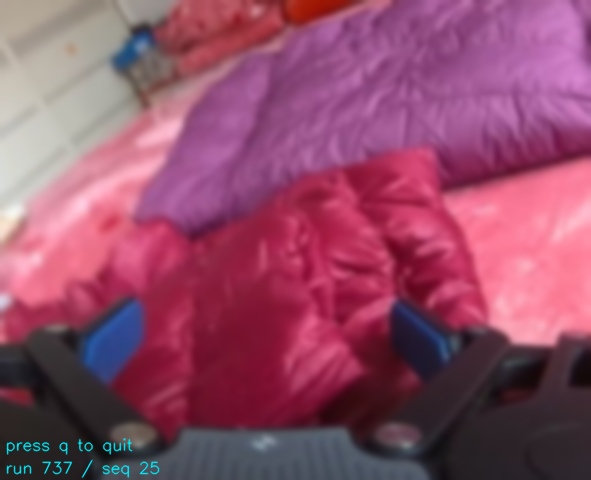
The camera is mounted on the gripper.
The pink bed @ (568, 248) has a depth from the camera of 18.3 cm.
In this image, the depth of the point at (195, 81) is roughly 145.2 cm.
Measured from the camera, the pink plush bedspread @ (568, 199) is 20.4 cm away.
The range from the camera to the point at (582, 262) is 17.3 cm.
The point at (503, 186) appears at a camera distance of 24.0 cm.
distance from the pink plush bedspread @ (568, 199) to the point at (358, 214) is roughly 11.4 cm
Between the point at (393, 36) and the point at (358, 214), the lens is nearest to the point at (358, 214).
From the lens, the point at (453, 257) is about 18.4 cm away.
